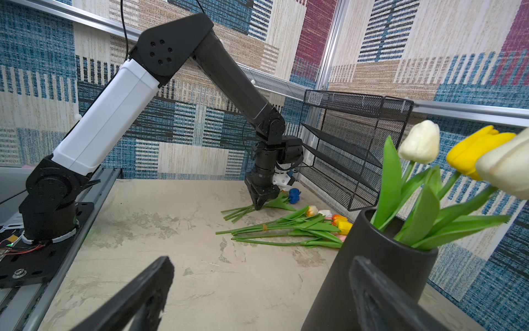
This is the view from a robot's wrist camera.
Q: Tell me whether the yellow tulip at 480,145 is above or below the gripper axis in the wrist view, and how far.
[a] down 3 cm
[b] up 3 cm
A: [b] up 3 cm
Q: How far to the side of the end effector does the black vase lie?
[a] right 13 cm
[b] left 13 cm
A: [a] right 13 cm
Q: Where does the yellow tulip at 480,145 sit, left or right, with respect to the gripper?
[a] right
[b] left
A: [a] right
Q: How far ahead of your fingertips is the yellow tulip at 480,145, counting only the way the gripper faces?
[a] 2 cm
[b] 3 cm
[c] 5 cm
[d] 9 cm
A: [d] 9 cm
